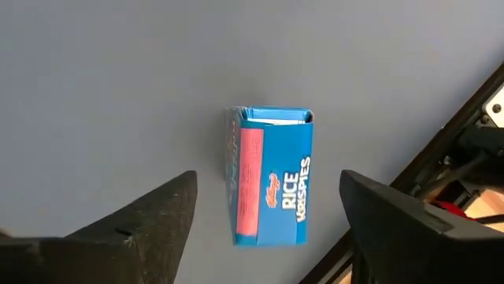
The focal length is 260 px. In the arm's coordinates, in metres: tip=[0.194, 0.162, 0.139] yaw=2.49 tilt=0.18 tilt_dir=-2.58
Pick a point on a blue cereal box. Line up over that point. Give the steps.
Blue cereal box: at (268, 130)
Where the gripper would land: (267, 168)
Offset right in the image ≈ 0.000 m
Offset up in the image ≈ 0.019 m
Image right, in the arm's axes = (cos(yaw), sin(yaw)) = (cos(2.49), sin(2.49)) = (-0.795, 0.606)
Image up, in the arm's axes = (-sin(yaw), cos(yaw)) = (-0.606, -0.795)
Move = offset right × image right + offset up × image up = 0.000 × (-0.795, 0.606) + 0.019 × (-0.606, -0.795) = (-0.012, -0.015) m
New position = tip + move = (0.194, 0.162) + (-0.012, -0.015) = (0.182, 0.147) m
Length of the move = √((-0.012)² + (-0.015)²) = 0.019 m
Lined up before moving (within 0.02 m)? 0.019 < 0.02, so yes
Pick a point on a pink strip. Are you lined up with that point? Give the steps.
Pink strip: at (253, 135)
Where the gripper would land: (267, 168)
Offset right in the image ≈ -0.008 m
Offset up in the image ≈ 0.017 m
Image right, in the arm's axes = (cos(yaw), sin(yaw)) = (cos(2.49), sin(2.49)) = (-0.795, 0.606)
Image up, in the arm's axes = (-sin(yaw), cos(yaw)) = (-0.606, -0.795)
Move = offset right × image right + offset up × image up = -0.008 × (-0.795, 0.606) + 0.017 × (-0.606, -0.795) = (-0.004, -0.018) m
New position = tip + move = (0.194, 0.162) + (-0.004, -0.018) = (0.190, 0.144) m
Length of the move = √((-0.004)² + (-0.018)²) = 0.018 m
Lined up (within 0.02 m)? 0.018 < 0.02, so yes
